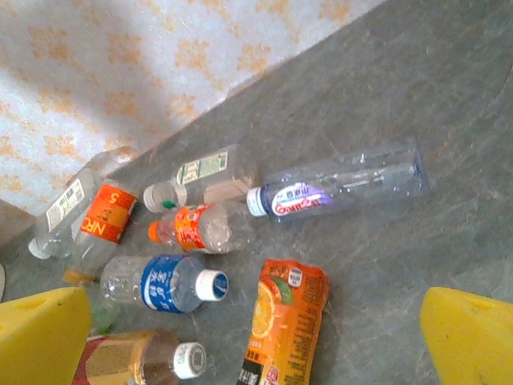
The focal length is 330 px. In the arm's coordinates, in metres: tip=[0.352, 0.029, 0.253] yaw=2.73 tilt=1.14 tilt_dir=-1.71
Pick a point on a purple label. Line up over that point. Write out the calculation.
Purple label: at (300, 199)
Where the gripper would land: (407, 371)
Offset right in the image ≈ -0.056 m
Offset up in the image ≈ 0.149 m
Image right, in the arm's axes = (cos(yaw), sin(yaw)) = (cos(2.73), sin(2.73)) = (-0.916, 0.400)
Image up, in the arm's axes = (-sin(yaw), cos(yaw)) = (-0.400, -0.916)
Move = offset right * image right + offset up * image up = -0.056 * (-0.916, 0.400) + 0.149 * (-0.400, -0.916) = (-0.008, -0.159) m
New position = tip + move = (0.352, 0.029) + (-0.008, -0.159) = (0.344, -0.130) m
Length of the move = sqrt((-0.008)^2 + (-0.159)^2) = 0.159 m
Lined up already (within 0.02 m)? 0.159 >= 0.02, so no
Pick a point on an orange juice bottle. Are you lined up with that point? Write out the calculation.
Orange juice bottle: at (285, 317)
Where the gripper would land: (407, 371)
Offset right in the image ≈ -0.076 m
Offset up in the image ≈ 0.039 m
Image right, in the arm's axes = (cos(yaw), sin(yaw)) = (cos(2.73), sin(2.73)) = (-0.916, 0.400)
Image up, in the arm's axes = (-sin(yaw), cos(yaw)) = (-0.400, -0.916)
Move = offset right * image right + offset up * image up = -0.076 * (-0.916, 0.400) + 0.039 * (-0.400, -0.916) = (0.054, -0.066) m
New position = tip + move = (0.352, 0.029) + (0.054, -0.066) = (0.406, -0.037) m
Length of the move = sqrt(0.054^2 + (-0.066)^2) = 0.085 m
Lined up (within 0.02 m)? 0.085 >= 0.02, so no
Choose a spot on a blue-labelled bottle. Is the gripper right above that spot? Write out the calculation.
Blue-labelled bottle: at (161, 283)
Where the gripper would land: (407, 371)
Offset right in the image ≈ -0.212 m
Offset up in the image ≈ 0.085 m
Image right, in the arm's axes = (cos(yaw), sin(yaw)) = (cos(2.73), sin(2.73)) = (-0.916, 0.400)
Image up, in the arm's axes = (-sin(yaw), cos(yaw)) = (-0.400, -0.916)
Move = offset right * image right + offset up * image up = -0.212 * (-0.916, 0.400) + 0.085 * (-0.400, -0.916) = (0.160, -0.163) m
New position = tip + move = (0.352, 0.029) + (0.160, -0.163) = (0.512, -0.134) m
Length of the move = sqrt(0.160^2 + (-0.163)^2) = 0.228 m
Lined up (within 0.02 m)? 0.228 >= 0.02, so no
